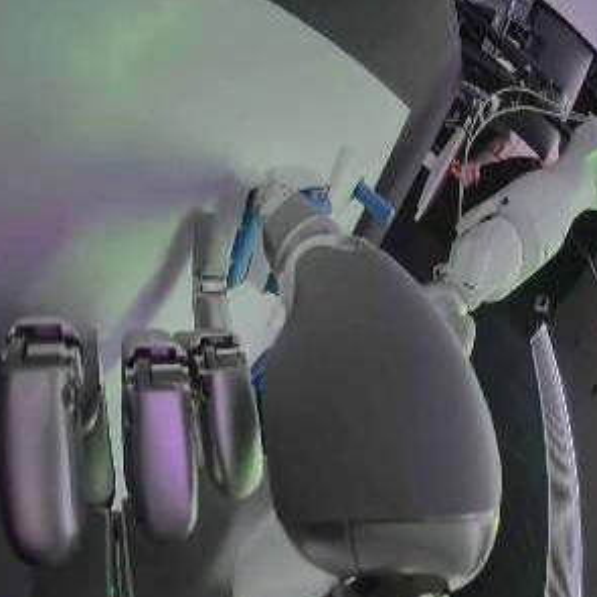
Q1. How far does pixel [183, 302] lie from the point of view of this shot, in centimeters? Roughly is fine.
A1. 15

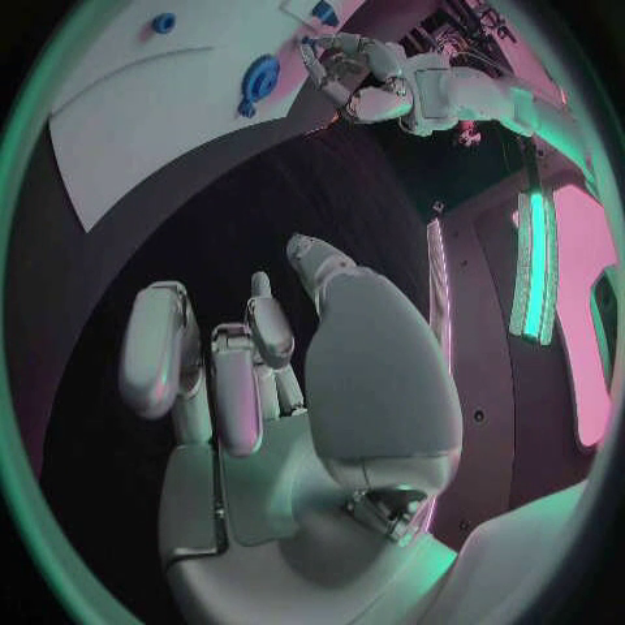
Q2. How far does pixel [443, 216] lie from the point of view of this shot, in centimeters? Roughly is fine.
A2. 219

